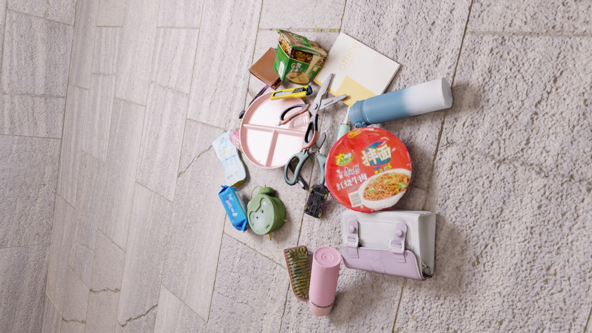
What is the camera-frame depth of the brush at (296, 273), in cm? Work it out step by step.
Opposite edges: (294, 246), (306, 301)
True size parallel to the image plane ≈ 15.1 cm
Apparent size = sqrt((306 - 294)^2 + (301 - 246)^2) = 56 px
Focal length ≈ 420 px
Distance from the camera = focal length * true size / apparent size = 420 * 15.1 / 56 = 113.2 cm
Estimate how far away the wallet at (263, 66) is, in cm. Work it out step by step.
Opposite edges: (276, 49), (253, 75)
True size parallel to the image plane ≈ 10.0 cm
Apparent size = sqrt((276 - 253)^2 + (75 - 49)^2) = 35 px
Distance from the camera = focal length * true size / apparent size = 420 * 10.0 / 35 = 120.0 cm
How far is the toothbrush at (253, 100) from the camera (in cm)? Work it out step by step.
Opposite edges: (267, 84), (238, 118)
True size parallel to the image plane ≈ 13.7 cm
Apparent size = sqrt((267 - 238)^2 + (118 - 84)^2) = 45 px
Distance from the camera = focal length * true size / apparent size = 420 * 13.7 / 45 = 127.9 cm
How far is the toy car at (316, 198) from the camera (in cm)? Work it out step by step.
Opposite edges: (321, 183), (311, 216)
True size parallel to the image plane ≈ 8.7 cm
Apparent size = sqrt((321 - 311)^2 + (216 - 183)^2) = 34 px
Distance from the camera = focal length * true size / apparent size = 420 * 8.7 / 34 = 107.5 cm
